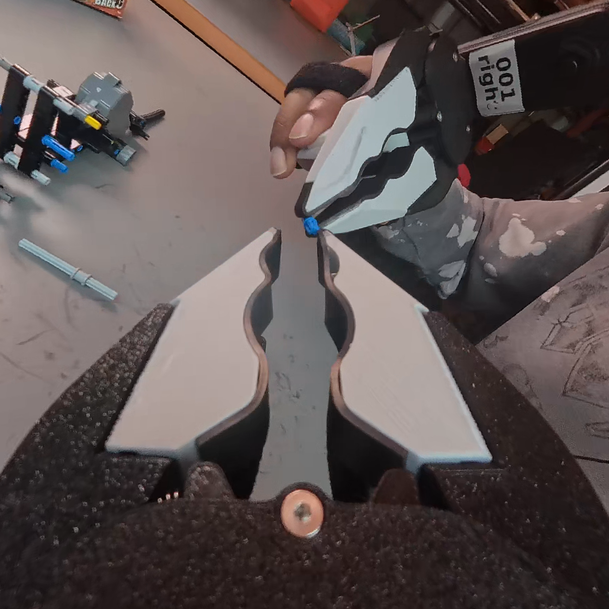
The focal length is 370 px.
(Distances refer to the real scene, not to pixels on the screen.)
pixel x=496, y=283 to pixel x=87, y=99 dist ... 16 inches.
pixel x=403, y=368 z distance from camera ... 3 inches.
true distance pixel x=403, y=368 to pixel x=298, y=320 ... 9 inches.
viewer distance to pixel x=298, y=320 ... 12 inches.
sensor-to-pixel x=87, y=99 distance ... 9 inches.
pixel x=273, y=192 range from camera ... 16 inches.
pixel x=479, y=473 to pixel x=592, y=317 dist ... 12 inches.
